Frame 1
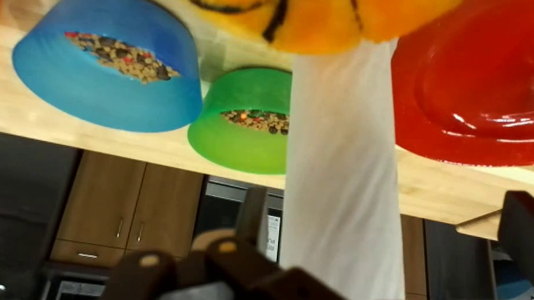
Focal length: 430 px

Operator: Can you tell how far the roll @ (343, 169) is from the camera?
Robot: about 18 centimeters
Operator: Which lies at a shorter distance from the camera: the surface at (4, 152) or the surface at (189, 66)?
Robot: the surface at (189, 66)
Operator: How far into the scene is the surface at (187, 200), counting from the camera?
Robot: about 255 centimeters
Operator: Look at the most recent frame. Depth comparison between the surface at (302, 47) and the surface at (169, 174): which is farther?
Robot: the surface at (169, 174)
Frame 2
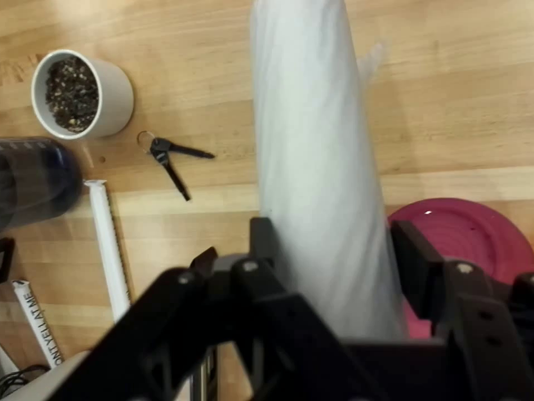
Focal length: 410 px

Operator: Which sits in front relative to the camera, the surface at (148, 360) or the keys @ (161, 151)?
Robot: the surface at (148, 360)
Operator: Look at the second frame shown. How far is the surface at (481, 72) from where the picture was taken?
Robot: about 32 centimeters
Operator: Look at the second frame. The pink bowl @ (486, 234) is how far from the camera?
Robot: about 33 centimeters
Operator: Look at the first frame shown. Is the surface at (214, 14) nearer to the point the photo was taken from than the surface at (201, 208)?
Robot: yes
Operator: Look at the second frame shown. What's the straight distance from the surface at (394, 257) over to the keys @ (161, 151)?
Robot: about 30 centimeters
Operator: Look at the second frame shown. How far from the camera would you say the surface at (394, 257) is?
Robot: about 16 centimeters
